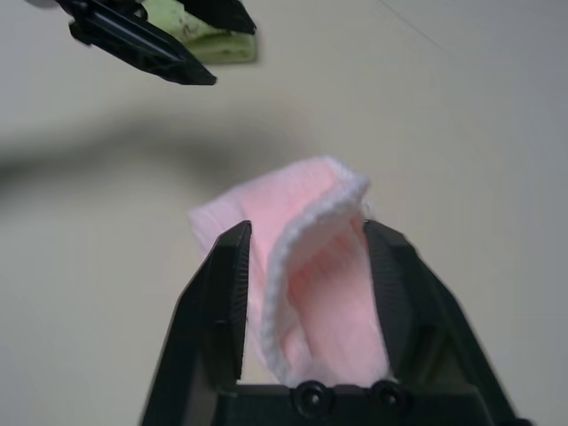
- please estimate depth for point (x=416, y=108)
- roughly 37.1 centimeters
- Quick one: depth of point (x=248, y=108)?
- roughly 38.3 centimeters
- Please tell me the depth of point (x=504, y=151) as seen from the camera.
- roughly 33.9 centimeters
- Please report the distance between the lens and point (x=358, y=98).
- roughly 38.4 centimeters
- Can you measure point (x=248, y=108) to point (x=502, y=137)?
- roughly 26.4 centimeters
